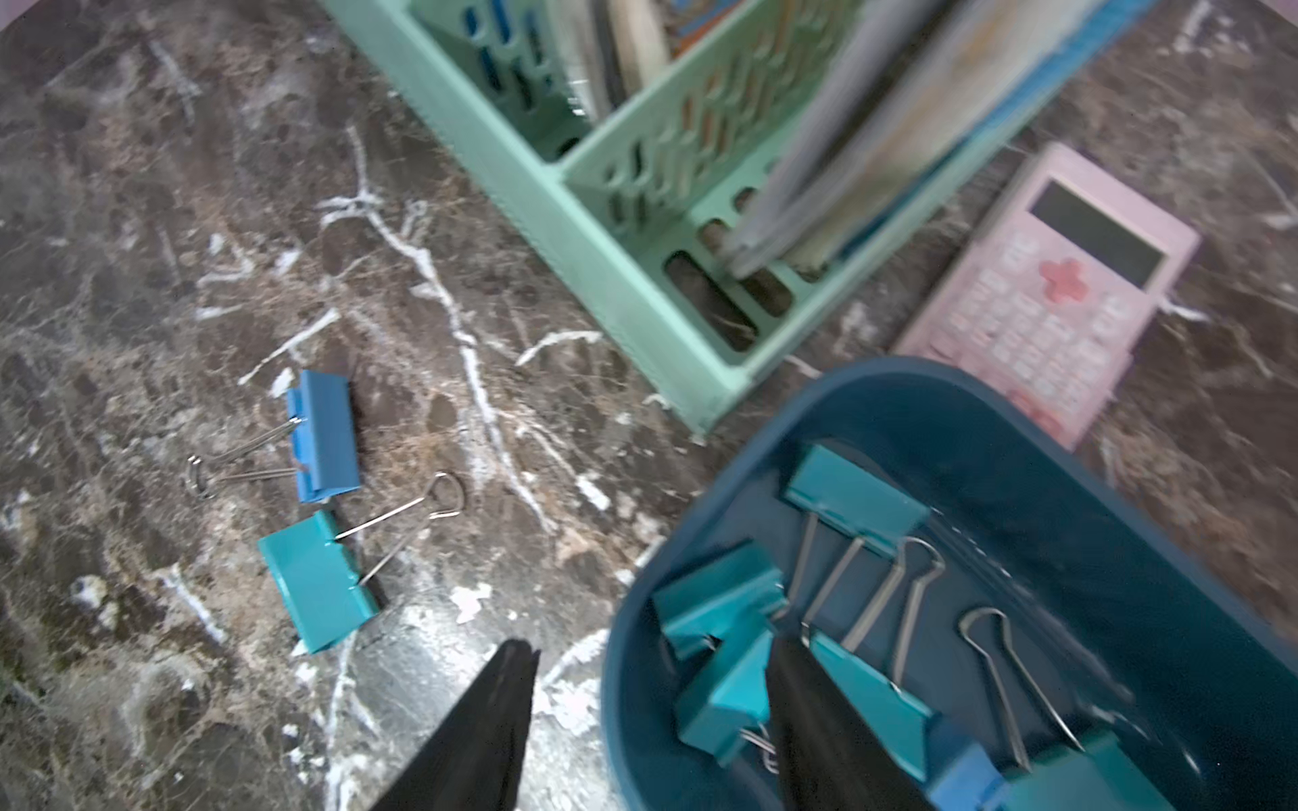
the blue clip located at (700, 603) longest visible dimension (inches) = 2.0
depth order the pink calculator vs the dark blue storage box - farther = pink calculator
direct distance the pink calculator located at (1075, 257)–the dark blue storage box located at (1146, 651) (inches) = 6.0
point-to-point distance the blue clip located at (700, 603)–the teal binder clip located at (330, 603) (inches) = 6.1
